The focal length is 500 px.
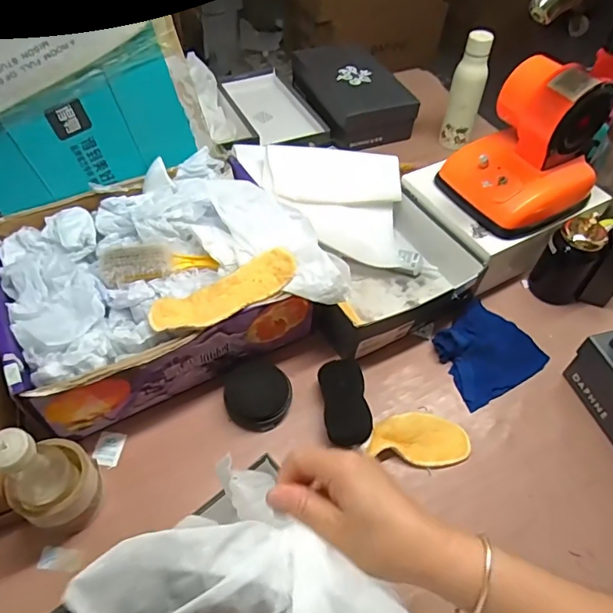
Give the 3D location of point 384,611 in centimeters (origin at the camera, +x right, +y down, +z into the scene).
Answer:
(4.6, 18.0, 29.8)

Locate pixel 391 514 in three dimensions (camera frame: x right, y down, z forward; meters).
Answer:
(0.053, 0.131, 0.316)

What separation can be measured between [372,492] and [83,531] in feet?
1.485

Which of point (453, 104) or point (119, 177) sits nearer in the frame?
point (119, 177)

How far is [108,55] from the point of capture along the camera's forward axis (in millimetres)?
644

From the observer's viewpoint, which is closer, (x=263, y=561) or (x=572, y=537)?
(x=263, y=561)

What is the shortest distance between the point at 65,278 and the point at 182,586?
51.8cm

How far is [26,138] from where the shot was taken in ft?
2.189

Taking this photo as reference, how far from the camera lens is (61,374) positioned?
583 mm

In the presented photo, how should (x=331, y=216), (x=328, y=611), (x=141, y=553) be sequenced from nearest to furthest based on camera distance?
(x=141, y=553) < (x=328, y=611) < (x=331, y=216)

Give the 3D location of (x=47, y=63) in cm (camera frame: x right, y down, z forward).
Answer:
(-30.8, -28.9, 60.0)

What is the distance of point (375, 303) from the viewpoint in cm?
82.8

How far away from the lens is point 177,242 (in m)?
0.730

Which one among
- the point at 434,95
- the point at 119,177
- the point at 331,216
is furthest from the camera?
the point at 434,95

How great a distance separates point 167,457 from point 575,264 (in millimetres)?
702

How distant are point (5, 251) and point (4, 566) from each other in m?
0.412

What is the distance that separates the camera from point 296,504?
0.345 m

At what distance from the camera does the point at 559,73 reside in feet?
2.371

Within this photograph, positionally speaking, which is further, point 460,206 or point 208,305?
point 460,206

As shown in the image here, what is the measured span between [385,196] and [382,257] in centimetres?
12.1

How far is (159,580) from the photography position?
26.9 cm

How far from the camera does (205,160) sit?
0.802 metres

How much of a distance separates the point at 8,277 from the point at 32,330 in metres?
0.112
